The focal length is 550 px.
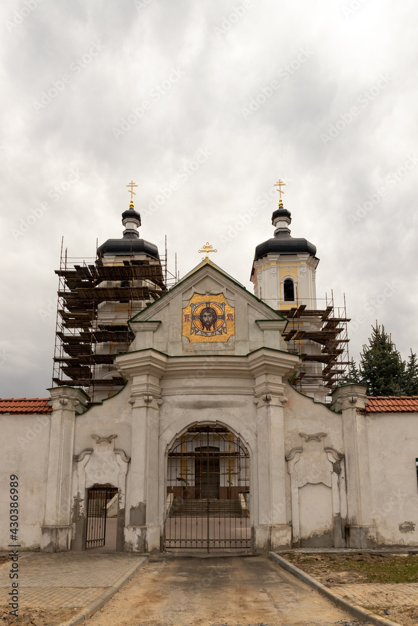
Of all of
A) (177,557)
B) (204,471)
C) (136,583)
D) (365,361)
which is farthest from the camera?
(365,361)

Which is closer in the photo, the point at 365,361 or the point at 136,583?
the point at 136,583

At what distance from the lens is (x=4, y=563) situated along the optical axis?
13.6 meters

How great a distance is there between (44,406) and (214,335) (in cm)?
551

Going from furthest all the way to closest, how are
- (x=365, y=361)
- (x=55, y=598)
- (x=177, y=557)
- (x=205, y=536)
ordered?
1. (x=365, y=361)
2. (x=205, y=536)
3. (x=177, y=557)
4. (x=55, y=598)

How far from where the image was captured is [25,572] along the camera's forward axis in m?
12.1

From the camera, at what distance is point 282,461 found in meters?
15.5

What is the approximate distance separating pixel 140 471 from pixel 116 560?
2.42 m

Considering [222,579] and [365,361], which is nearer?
[222,579]

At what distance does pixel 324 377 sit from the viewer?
36.0m

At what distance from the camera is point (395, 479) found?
1577 cm

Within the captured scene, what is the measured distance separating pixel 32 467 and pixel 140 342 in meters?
4.75

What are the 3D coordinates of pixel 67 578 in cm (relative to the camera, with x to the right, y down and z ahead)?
(-288, 544, 1130)

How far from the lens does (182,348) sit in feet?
55.2

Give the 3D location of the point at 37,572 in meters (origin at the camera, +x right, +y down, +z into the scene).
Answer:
(-3.76, 5.71, 12.15)

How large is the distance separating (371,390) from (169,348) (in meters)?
20.7

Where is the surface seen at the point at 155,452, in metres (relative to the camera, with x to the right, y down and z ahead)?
(-1.52, 3.99, 15.77)

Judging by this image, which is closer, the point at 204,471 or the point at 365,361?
the point at 204,471

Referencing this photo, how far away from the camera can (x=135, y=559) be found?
1377 centimetres

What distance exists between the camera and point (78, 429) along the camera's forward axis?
16375 mm

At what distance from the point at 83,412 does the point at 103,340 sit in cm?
1719

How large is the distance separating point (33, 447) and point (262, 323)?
7686mm

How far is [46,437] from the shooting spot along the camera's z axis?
16188 mm
